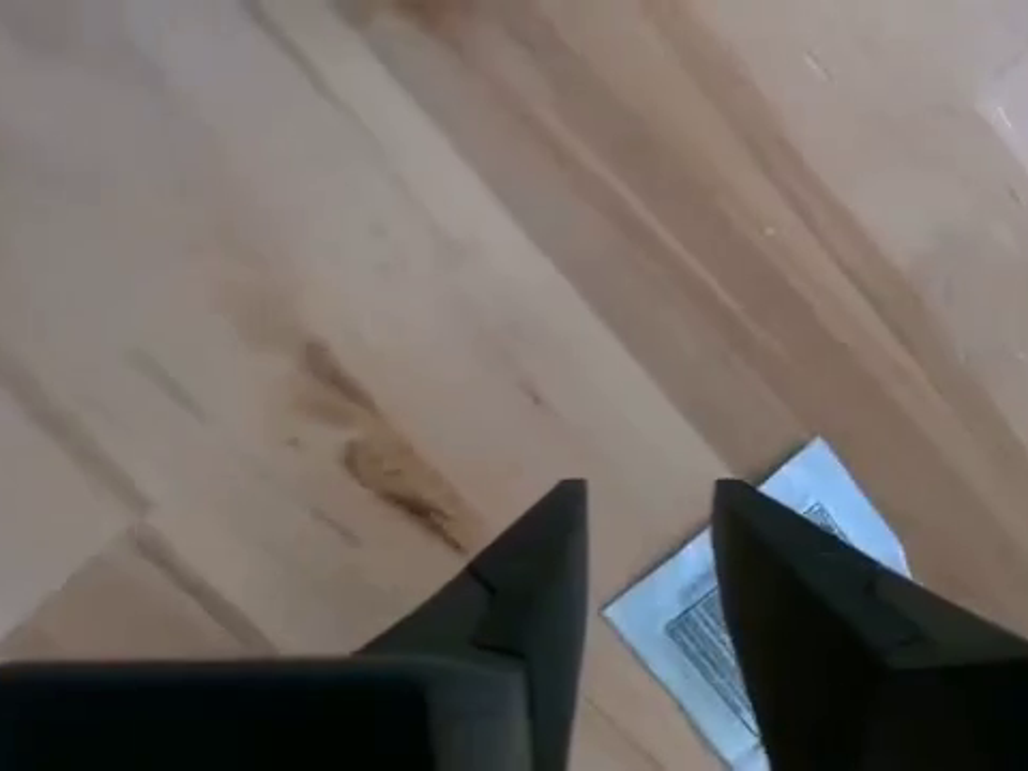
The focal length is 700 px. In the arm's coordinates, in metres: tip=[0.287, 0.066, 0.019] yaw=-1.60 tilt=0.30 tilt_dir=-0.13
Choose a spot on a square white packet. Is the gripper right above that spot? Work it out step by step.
Square white packet: at (697, 607)
Spot straight below the gripper: (635, 457)
Offset right in the picture ≈ 0.015 m
Offset up in the picture ≈ -0.035 m
Picture right, in the arm's axes = (cos(yaw), sin(yaw)) = (cos(-1.60), sin(-1.60)) = (-0.029, -1.000)
Picture up, in the arm's axes = (-sin(yaw), cos(yaw)) = (1.000, -0.029)
Move = offset right × picture right + offset up × picture up = 0.015 × (-0.029, -1.000) + (-0.035) × (1.000, -0.029) = (-0.035, -0.014) m
Goal = tip + move = (0.287, 0.066) + (-0.035, -0.014) = (0.252, 0.052) m
Length of the move = √((-0.035)² + (-0.014)²) = 0.038 m
Lined up (within 0.02 m)? 0.038 ≥ 0.02, so no
